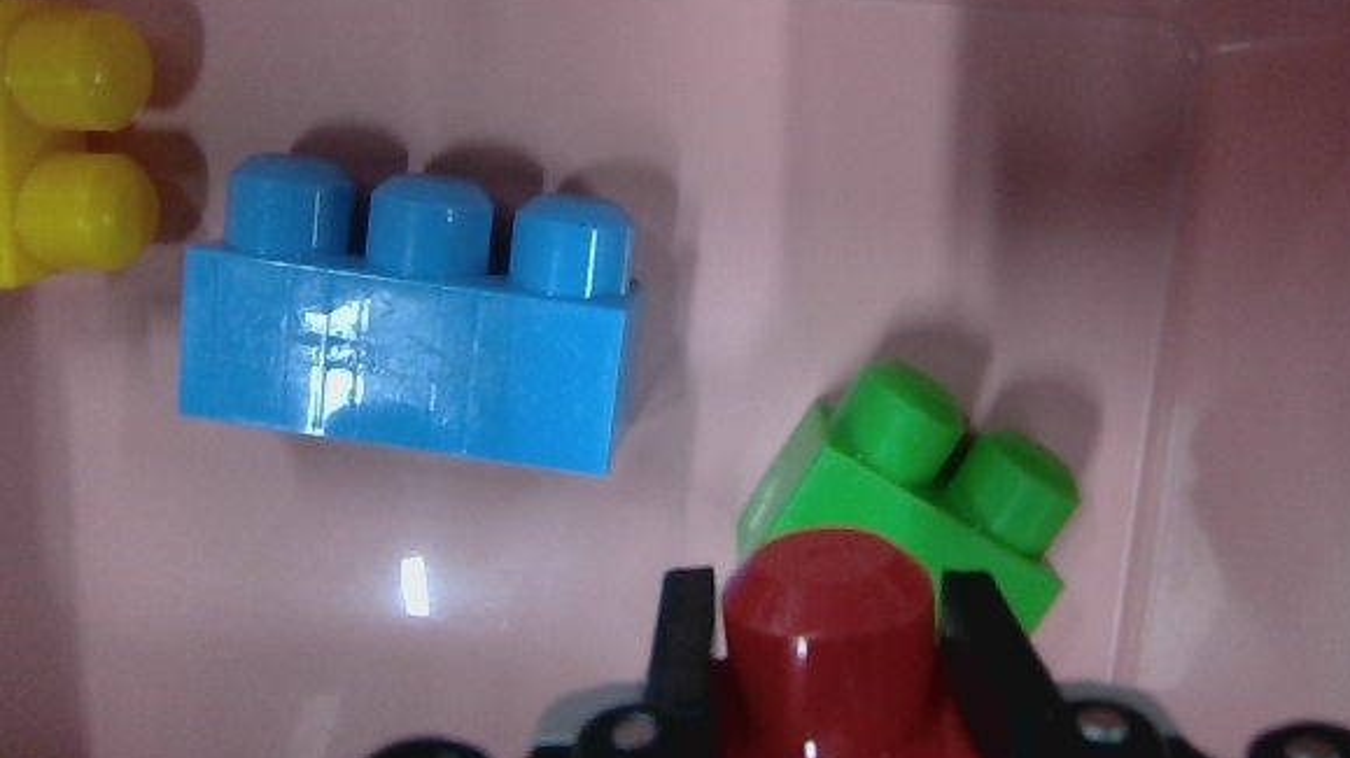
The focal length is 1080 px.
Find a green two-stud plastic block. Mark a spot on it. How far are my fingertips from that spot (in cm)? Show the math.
Where the fingertips would meet: at (831, 638), depth ≈ 16.0 cm
Green two-stud plastic block: at (889, 465), depth ≈ 23.6 cm
Ahead = object depth - fingertip depth = 23.6 - 16.0 = 7.6 cm
Right of the fingertips ≈ 1.8 cm
Down from the fingertips ≈ -1.1 cm
Straight-line distance = sqrt(ahead^2 + right^2 + down^2) = sqrt(7.6^2 + 1.8^2 + (-1.1)^2) = 7.9 cm
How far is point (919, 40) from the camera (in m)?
0.249
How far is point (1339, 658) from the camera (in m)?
0.182
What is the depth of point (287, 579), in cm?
28.0
